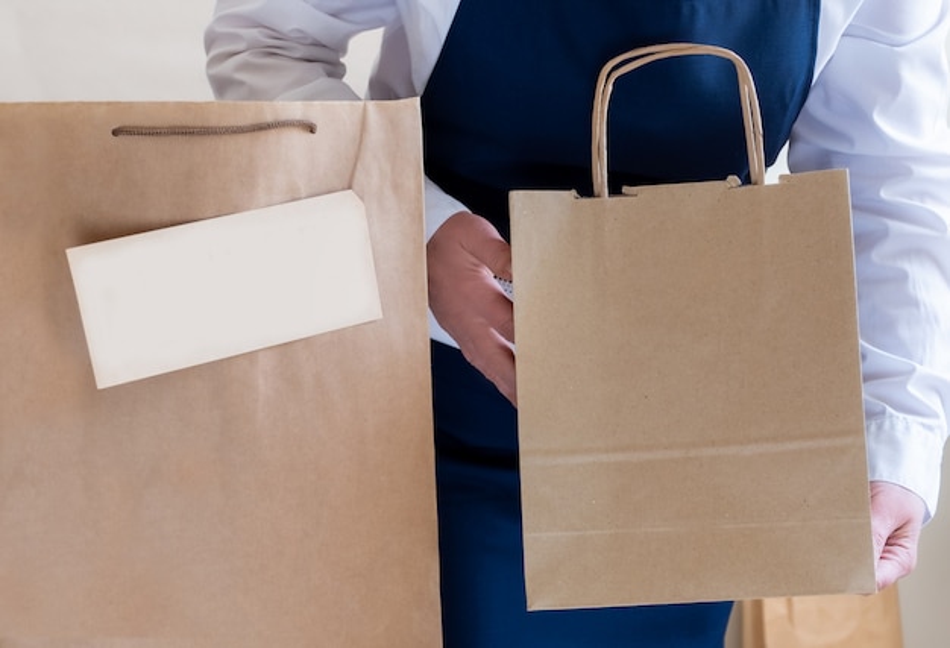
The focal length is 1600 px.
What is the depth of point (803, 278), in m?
0.828
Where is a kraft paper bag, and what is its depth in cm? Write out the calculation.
Position in the image: (688, 383)
Edges: (674, 46), (697, 597)
Size in the image = √((697 − 674)² + (597 − 46)²) = 551 px
Physical size ≈ 28.8 cm
Depth = focal length × physical size ÷ size in the image = 1600 × 28.8 ÷ 551 = 83.6 cm
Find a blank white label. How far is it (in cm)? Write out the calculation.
Position in the image: (225, 286)
Edges: (82, 319), (371, 252)
Size in the image = √((371 − 82)² + (319 − 252)²) = 297 px
Physical size ≈ 15.8 cm
Depth = focal length × physical size ÷ size in the image = 1600 × 15.8 ÷ 297 = 85.1 cm
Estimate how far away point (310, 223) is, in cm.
85.6
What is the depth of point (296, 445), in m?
0.879
